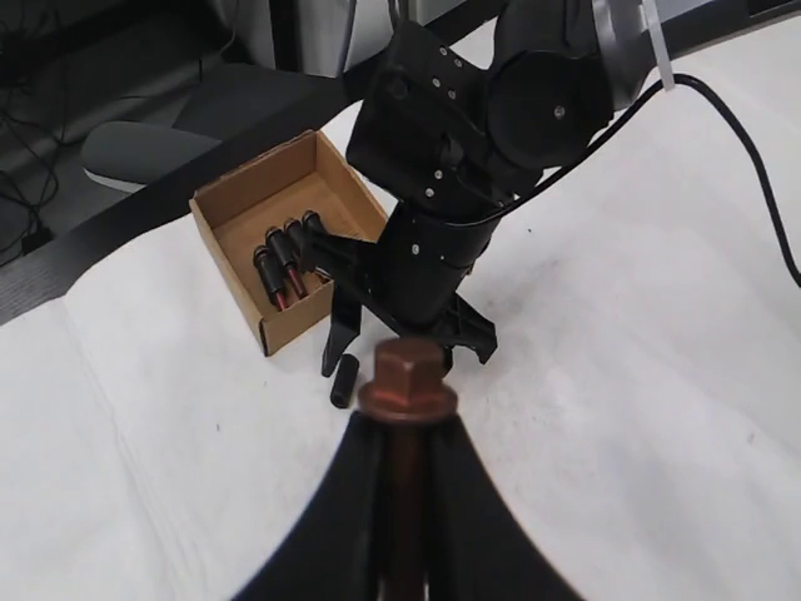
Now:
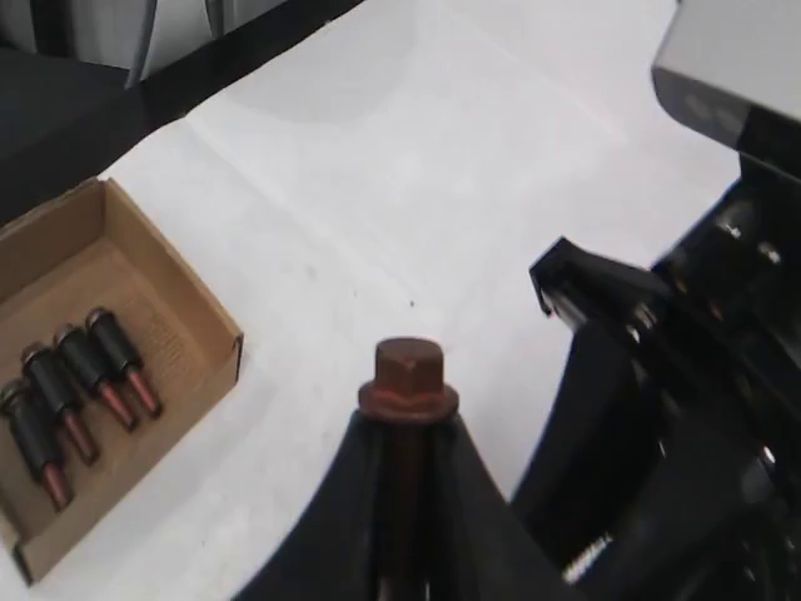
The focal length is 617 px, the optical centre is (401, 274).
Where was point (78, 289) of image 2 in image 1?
[298, 202]
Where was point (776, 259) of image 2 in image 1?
moved
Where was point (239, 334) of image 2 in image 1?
hidden
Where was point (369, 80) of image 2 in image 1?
hidden
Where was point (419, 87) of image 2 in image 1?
hidden
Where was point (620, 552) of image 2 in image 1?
moved
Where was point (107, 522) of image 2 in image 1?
[308, 332]
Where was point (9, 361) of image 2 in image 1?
[258, 236]
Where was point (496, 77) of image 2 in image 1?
hidden
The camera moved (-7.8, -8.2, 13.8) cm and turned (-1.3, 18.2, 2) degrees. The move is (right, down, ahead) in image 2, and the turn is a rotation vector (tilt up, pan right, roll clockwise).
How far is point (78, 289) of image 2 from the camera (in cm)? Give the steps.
In image 1: (298, 202)
Lens distortion: small
Without the rotation = (298, 202) rotated by (1.3, -18.2, -2) degrees = (74, 186)
Disparity in y = 186 - 289 = -103 px
Pixels from centre = 186 - 274 = -88 px
Depth = (focal length × move down - pixels from centre × move ahead) / disparity = (617 × (-8.2) - (-88) × 13.8) / (-103) = (-5059.4 - (-1214.4)) / (-103) = -3845 / (-103) = 37.3 cm
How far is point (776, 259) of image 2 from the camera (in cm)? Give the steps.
In image 1: it moved, so can't triangulate
Depth ≈ 16.2 cm
